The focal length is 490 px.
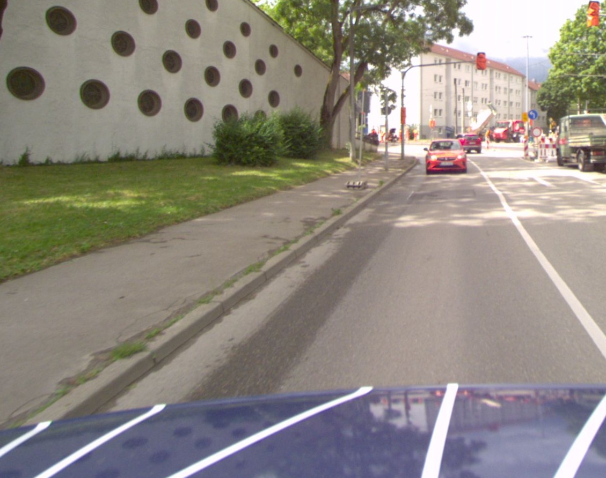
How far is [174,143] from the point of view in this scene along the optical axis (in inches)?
842

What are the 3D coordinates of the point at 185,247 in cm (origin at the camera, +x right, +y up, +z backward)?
(-150, -5, -785)

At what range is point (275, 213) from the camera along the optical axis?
34.6ft

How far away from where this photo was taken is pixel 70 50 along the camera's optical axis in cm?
1773

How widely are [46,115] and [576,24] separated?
41516 mm

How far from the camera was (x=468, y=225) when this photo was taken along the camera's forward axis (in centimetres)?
874

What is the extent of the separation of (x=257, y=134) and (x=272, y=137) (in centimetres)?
49

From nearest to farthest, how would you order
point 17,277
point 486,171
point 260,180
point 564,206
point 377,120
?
point 17,277, point 564,206, point 260,180, point 486,171, point 377,120

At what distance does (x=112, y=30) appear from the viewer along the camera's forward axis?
18571 mm

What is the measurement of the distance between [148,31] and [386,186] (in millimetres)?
11134

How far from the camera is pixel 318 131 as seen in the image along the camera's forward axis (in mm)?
21570

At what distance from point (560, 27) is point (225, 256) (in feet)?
155

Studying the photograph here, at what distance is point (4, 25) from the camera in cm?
1609

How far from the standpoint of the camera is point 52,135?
704 inches

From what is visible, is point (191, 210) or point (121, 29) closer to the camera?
point (191, 210)

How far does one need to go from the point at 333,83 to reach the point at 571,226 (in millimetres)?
19082

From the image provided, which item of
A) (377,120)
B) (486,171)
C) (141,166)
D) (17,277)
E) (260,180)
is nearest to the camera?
(17,277)

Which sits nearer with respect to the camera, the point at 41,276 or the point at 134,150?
the point at 41,276

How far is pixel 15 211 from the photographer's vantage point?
996cm

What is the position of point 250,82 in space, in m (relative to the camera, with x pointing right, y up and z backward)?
(-2.35, 7.41, -24.09)

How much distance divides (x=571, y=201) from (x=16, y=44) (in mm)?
16348

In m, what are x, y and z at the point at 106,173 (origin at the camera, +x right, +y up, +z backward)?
(-5.21, 1.99, -16.03)

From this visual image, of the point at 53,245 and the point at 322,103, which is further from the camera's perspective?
the point at 322,103
